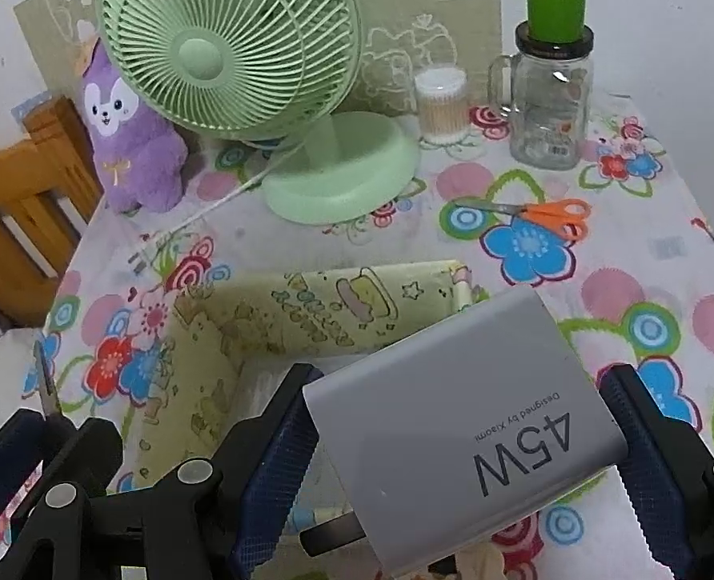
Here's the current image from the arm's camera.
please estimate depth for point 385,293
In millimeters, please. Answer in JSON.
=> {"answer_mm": 310}
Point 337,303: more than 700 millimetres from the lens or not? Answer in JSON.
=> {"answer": false}
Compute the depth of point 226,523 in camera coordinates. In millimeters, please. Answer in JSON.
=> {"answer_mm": 75}
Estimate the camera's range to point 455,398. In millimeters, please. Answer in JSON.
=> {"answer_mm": 96}
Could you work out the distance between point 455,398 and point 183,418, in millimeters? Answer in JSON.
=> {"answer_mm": 251}
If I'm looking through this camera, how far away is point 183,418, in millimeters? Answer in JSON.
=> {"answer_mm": 300}
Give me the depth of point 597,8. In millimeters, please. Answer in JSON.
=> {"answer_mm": 440}
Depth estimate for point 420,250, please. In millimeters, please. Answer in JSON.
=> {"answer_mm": 430}
